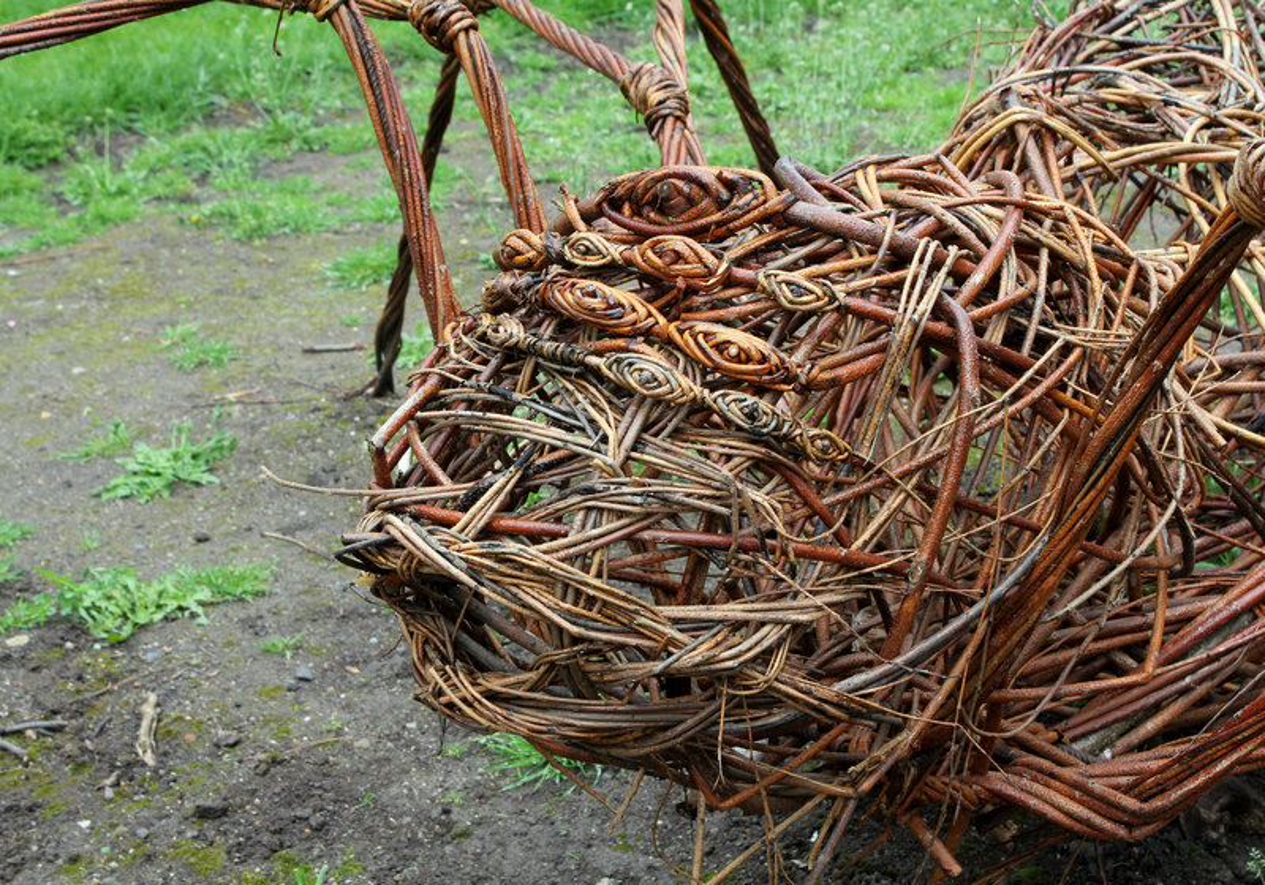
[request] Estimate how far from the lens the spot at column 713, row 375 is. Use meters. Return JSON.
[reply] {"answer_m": 1.251}
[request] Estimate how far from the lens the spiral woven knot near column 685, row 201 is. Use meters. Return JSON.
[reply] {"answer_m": 1.320}
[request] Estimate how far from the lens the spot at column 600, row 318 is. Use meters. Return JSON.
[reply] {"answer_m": 1.257}
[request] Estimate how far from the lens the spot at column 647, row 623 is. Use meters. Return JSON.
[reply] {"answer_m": 1.182}
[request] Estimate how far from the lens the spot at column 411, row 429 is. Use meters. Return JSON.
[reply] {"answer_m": 1.299}
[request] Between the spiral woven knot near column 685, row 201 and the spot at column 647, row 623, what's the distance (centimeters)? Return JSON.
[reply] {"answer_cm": 32.3}
